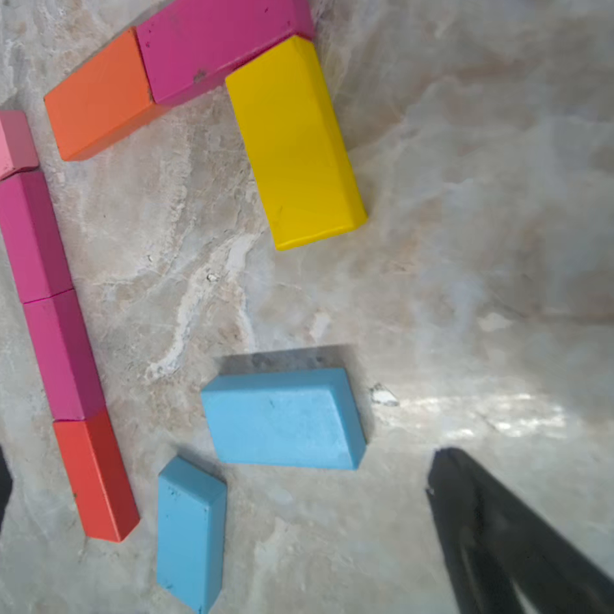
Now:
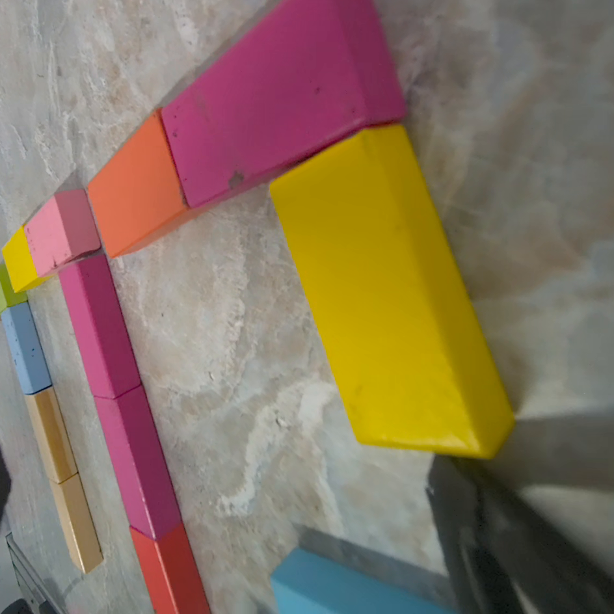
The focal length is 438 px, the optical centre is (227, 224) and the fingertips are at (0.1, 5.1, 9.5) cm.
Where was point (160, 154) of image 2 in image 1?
[132, 62]
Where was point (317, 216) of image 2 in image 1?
[260, 96]
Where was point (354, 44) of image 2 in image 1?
out of view
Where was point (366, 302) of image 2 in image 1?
[289, 149]
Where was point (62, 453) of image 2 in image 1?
out of view
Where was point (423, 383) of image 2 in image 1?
[321, 193]
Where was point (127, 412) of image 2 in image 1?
[61, 309]
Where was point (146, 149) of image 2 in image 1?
[115, 60]
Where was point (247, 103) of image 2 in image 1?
[213, 20]
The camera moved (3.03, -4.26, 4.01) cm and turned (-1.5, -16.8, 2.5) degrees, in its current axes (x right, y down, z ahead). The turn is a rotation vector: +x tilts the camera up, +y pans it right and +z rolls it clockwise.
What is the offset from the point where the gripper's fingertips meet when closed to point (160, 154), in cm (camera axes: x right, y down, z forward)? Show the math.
Same point in image 1: (132, 62)
Lens distortion: small, but non-square pixels can throw off triangulation
Depth by eye ≈ 13.1 cm
Right of the camera ≈ -2.0 cm
Down from the camera ≈ -1.9 cm
Offset = (right, down, depth) − fingertips = (-2.0, -1.9, 13.1) − (0.1, 5.1, 9.5) = (-2.1, -7.0, 3.6) cm
Between the fingers? no
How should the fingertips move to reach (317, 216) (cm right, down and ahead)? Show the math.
Same point in image 1: (260, 96)
Lens distortion: small, but non-square pixels can throw off triangulation
Depth by eye ≈ 9.3 cm
Right of the camera = (x − centre x) × depth ÷ focal length = (317 − 227) × 9.3 ÷ 438 = 1.9 cm
Down from the camera = (y − centre y) × depth ÷ focal length = (216 − 224) × 9.3 ÷ 438 = -0.2 cm
Offset = (right, down, depth) − fingertips = (1.9, -0.2, 9.3) − (0.1, 5.1, 9.5) = (1.8, -5.3, -0.2) cm
Between the fingers? no
